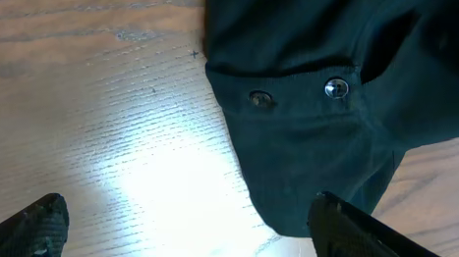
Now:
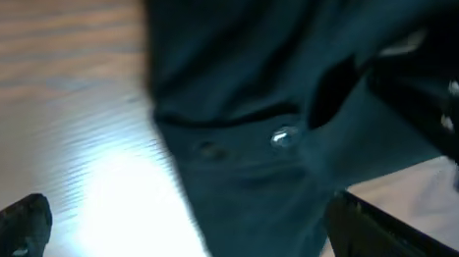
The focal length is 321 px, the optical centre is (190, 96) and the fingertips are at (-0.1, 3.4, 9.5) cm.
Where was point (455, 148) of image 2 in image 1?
out of view
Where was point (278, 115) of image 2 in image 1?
[330, 66]
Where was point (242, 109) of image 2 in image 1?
[294, 60]
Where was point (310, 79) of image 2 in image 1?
[365, 32]
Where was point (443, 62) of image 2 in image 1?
out of view
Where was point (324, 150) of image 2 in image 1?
[380, 106]
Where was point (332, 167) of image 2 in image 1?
[389, 125]
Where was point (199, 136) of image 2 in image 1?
[249, 85]
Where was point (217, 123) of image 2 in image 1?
[268, 73]
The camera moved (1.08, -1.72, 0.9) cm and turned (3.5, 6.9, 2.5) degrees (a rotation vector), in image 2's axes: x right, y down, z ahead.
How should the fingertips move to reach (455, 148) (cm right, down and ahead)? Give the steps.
Same point in image 1: out of view, so can't triangulate
Estimated depth ≈ 17.1 cm
Right of the camera ≈ 14.4 cm
Down from the camera ≈ 2.8 cm
Offset = (right, down, depth) − fingertips = (14.4, 2.8, 17.1) − (-0.1, 3.4, 9.5) = (14.5, -0.6, 7.6) cm
Between the fingers? no
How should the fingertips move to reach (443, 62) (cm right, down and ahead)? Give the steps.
Same point in image 1: out of view, so can't triangulate
Estimated depth ≈ 16.8 cm
Right of the camera ≈ 13.5 cm
Down from the camera ≈ -1.8 cm
Offset = (right, down, depth) − fingertips = (13.5, -1.8, 16.8) − (-0.1, 3.4, 9.5) = (13.6, -5.2, 7.3) cm
Between the fingers? no
